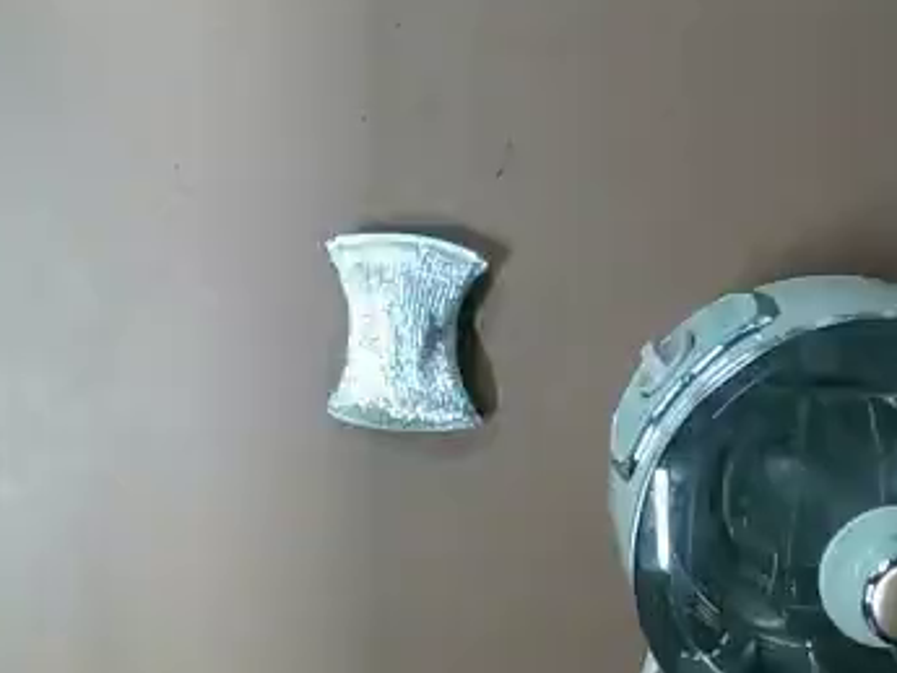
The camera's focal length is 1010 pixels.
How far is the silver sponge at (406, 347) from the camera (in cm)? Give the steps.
True size ~ 11.8 cm
Endpoints: (406, 235), (406, 430)
Size in pixels = 430 - 235 = 195 px
Distance from the camera = focal length * true size / size in pixels = 1010 * 11.8 / 195 = 61.1 cm
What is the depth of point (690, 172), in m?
0.594
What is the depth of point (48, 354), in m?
0.615
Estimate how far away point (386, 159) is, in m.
0.593
